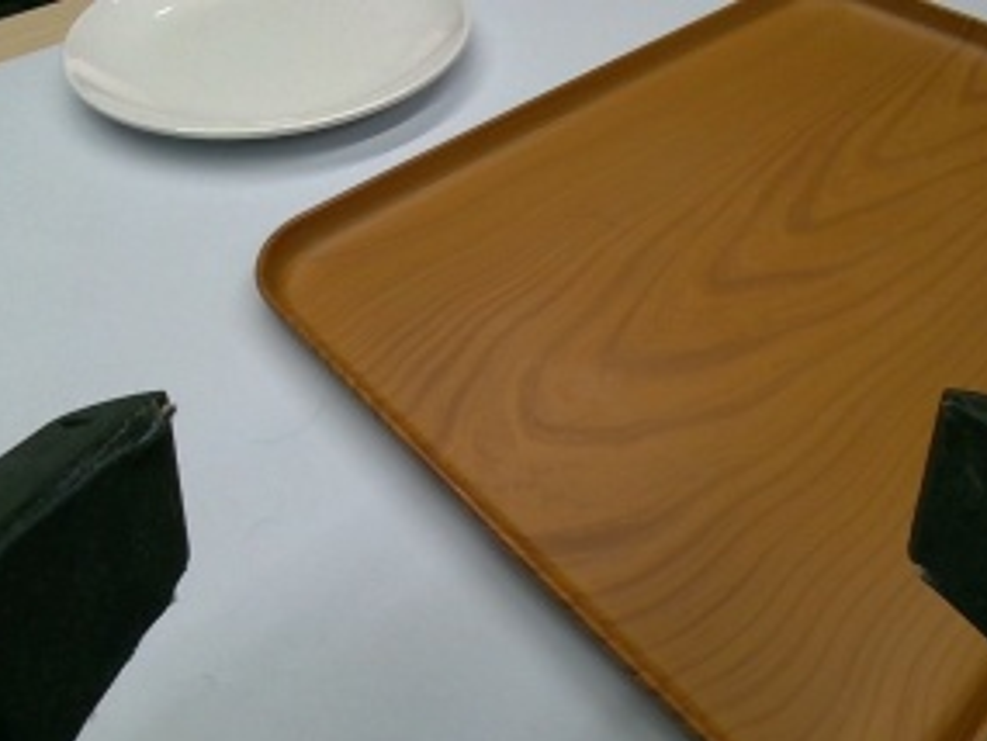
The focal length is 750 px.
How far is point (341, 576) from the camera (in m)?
0.211
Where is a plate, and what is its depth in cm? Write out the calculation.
Position in the image: (264, 60)
Opposite edges: (64, 69), (445, 69)
Size in the image = 445 - 64 = 381 px
True size ≈ 18.0 cm
Depth = focal length * true size / size in the image = 750 * 18.0 / 381 = 35.4 cm
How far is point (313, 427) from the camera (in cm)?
24.1
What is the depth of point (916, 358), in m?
0.255
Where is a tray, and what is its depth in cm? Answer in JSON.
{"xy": [801, 379], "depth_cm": 24.9}
